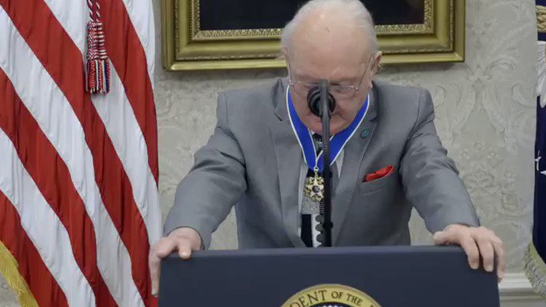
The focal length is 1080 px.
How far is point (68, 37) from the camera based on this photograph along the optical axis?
3.38m

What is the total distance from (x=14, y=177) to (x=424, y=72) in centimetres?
173

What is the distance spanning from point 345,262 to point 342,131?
716 millimetres

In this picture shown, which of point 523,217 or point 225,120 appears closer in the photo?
point 225,120

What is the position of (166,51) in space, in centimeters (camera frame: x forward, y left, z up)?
(405, 40, 38)

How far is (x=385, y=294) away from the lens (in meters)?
1.72

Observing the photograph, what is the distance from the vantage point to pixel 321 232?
232 centimetres

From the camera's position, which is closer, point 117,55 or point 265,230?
point 265,230

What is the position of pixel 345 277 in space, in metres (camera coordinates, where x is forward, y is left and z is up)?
(1.72, -0.12, -0.20)

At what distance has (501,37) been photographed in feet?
14.2

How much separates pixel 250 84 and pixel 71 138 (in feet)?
3.13

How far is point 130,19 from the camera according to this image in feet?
11.5

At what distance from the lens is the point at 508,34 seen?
433 centimetres

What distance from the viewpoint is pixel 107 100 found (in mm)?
3489

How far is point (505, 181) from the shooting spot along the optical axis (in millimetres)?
4390

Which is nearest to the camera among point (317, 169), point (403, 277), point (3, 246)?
point (403, 277)

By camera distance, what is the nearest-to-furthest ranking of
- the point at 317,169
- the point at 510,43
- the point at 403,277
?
1. the point at 403,277
2. the point at 317,169
3. the point at 510,43

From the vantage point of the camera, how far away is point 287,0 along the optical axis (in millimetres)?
4117

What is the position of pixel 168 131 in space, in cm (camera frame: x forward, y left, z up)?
(415, 40, 8)

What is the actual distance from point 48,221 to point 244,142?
1.17 metres

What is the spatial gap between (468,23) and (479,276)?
2708 mm

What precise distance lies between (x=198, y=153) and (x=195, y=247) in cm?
56

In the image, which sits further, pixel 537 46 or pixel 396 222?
pixel 537 46
